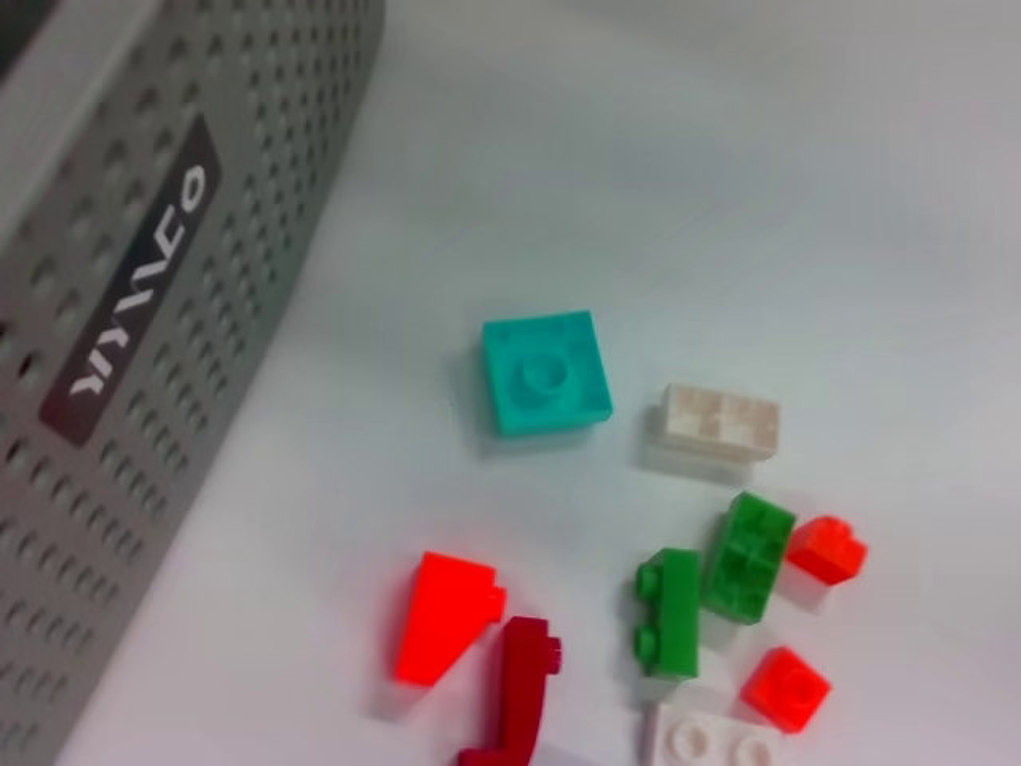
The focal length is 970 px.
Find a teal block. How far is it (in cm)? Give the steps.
Location: (546, 372)
Opposite edges: (536, 316), (556, 433)
Size in the image = sqrt((556 - 536)^2 + (433 - 316)^2) = 119 px
Physical size: about 3.4 cm
Distance = focal length * physical size / size in the image = 970 * 3.4 / 119 = 27.7 cm
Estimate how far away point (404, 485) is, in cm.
26.1
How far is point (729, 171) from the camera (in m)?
0.31
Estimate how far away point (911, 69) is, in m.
0.33
